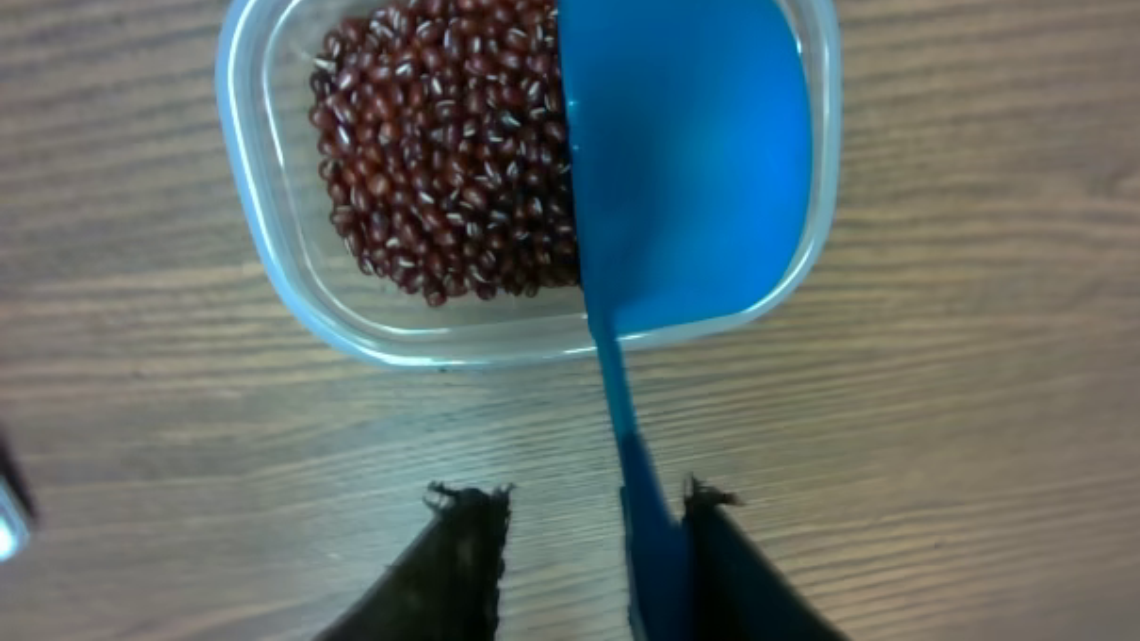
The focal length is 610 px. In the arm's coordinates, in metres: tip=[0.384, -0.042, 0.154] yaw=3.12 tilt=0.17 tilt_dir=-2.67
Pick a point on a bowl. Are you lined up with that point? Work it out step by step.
Bowl: pixel (472, 323)
Where the gripper would land: (549, 291)
Offset right in the image ≈ -0.025 m
Offset up in the image ≈ -0.010 m
Image right, in the arm's axes = (cos(yaw), sin(yaw)) = (cos(3.12), sin(3.12)) = (-1.000, 0.022)
Image up, in the arm's axes = (-sin(yaw), cos(yaw)) = (-0.022, -1.000)
Move = offset right · image right + offset up · image up = -0.025 · (-1.000, 0.022) + (-0.010) · (-0.022, -1.000) = (0.025, 0.009) m
Goal = tip + move = (0.384, -0.042) + (0.025, 0.009) = (0.409, -0.033) m
Distance to move = √(0.025² + 0.009²) = 0.027 m
Lined up (within 0.02 m)? 0.027 ≥ 0.02, so no
